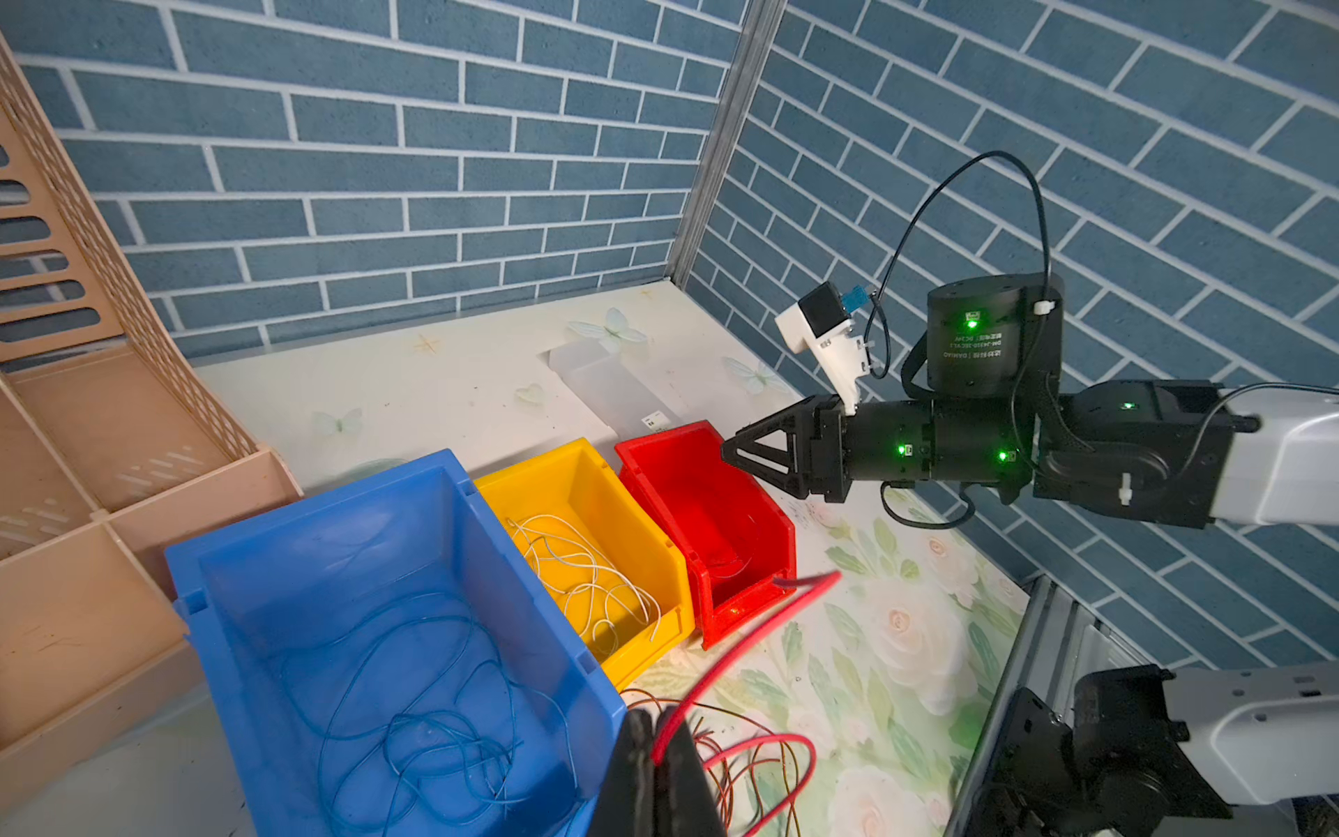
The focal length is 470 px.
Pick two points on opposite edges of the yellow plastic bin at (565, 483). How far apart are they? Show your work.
Physical size: about 18.0 cm
Edges: (533, 457), (669, 649)
Size in pixels = sqrt((669 - 533)^2 + (649 - 457)^2) = 235 px
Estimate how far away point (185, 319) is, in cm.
43.8
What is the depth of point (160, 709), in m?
0.28
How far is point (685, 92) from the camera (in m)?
0.64
